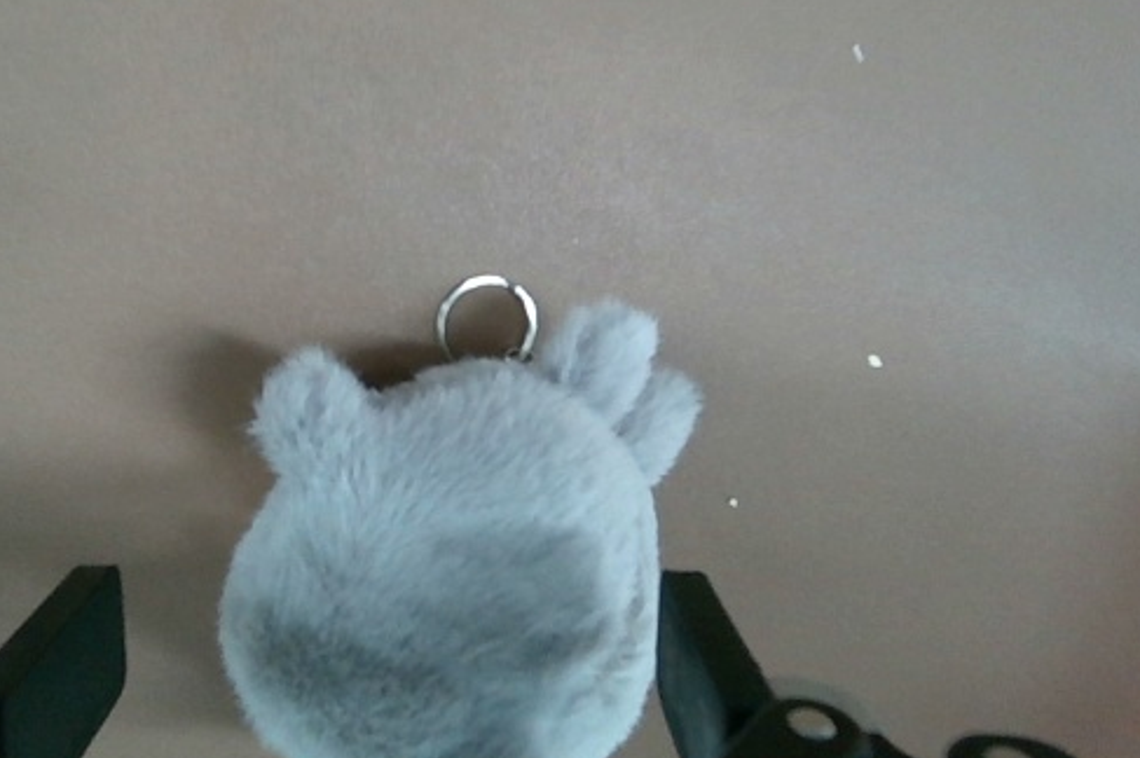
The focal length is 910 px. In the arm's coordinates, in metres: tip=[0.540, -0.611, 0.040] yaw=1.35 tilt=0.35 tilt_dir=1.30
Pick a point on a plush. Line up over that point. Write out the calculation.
Plush: pixel (443, 595)
Where the gripper would land: (390, 621)
Gap right in the picture ≈ 0.005 m
Gap up in the picture ≈ 0.010 m
Picture right, in the arm's axes = (cos(yaw), sin(yaw)) = (cos(1.35), sin(1.35)) = (0.219, 0.976)
Picture up, in the arm's axes = (-sin(yaw), cos(yaw)) = (-0.976, 0.219)
Move = gap right × picture right + gap up × picture up = 0.005 × (0.219, 0.976) + 0.010 × (-0.976, 0.219) = (-0.009, 0.007) m
New position = tip + move = (0.540, -0.611) + (-0.009, 0.007) = (0.531, -0.604) m
Distance to move = √((-0.009)² + 0.007²) = 0.011 m
Lined up before moving (within 0.02 m)? 0.011 < 0.02, so yes
